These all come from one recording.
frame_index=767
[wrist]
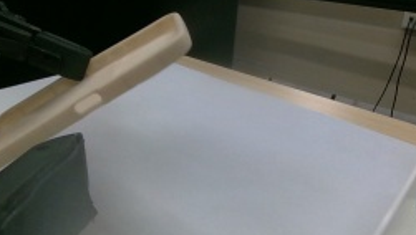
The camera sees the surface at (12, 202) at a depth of 6.3 centimetres.
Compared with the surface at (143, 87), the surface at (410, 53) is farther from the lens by 79.0 centimetres.
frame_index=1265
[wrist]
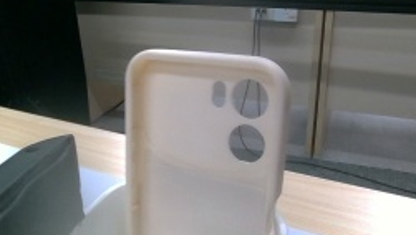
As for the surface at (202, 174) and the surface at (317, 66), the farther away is the surface at (317, 66).
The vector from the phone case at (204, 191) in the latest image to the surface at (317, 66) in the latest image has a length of 124.4 centimetres.
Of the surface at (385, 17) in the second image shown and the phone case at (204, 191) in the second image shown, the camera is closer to the phone case at (204, 191) in the second image shown.
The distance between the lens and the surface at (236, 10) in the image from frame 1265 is 136.4 centimetres.
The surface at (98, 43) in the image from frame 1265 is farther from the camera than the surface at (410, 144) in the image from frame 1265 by 27.4 centimetres.
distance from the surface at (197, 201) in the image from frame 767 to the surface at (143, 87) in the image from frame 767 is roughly 28.7 centimetres
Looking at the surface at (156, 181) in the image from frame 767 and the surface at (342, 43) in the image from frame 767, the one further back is the surface at (342, 43) in the image from frame 767.
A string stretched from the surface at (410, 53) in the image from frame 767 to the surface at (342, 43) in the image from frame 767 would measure 27.1 centimetres.
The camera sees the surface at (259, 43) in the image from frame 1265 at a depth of 138.1 centimetres.
